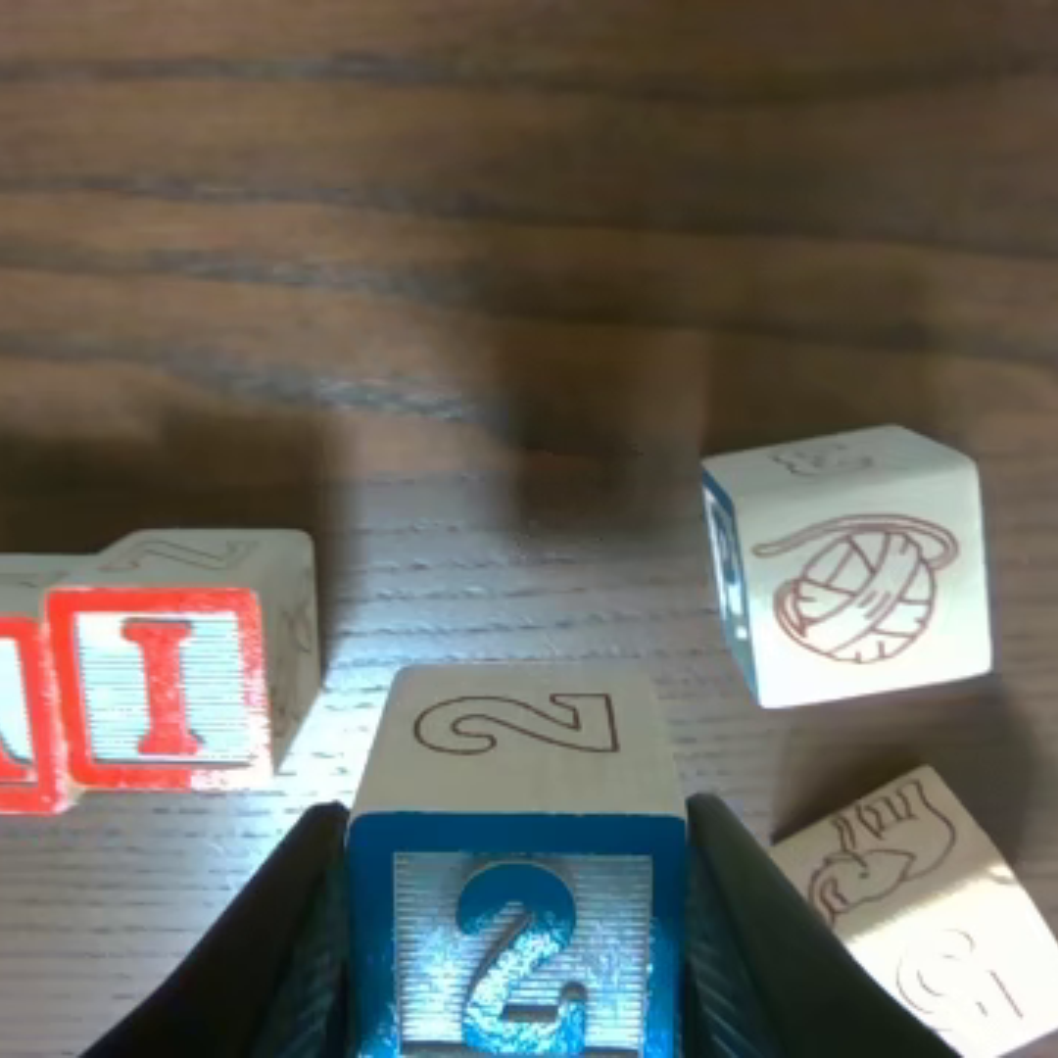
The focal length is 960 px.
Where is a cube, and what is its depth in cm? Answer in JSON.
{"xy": [518, 812], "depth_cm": 8.1}
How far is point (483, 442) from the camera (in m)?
0.15
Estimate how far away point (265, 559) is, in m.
0.14
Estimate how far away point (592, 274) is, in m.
0.14
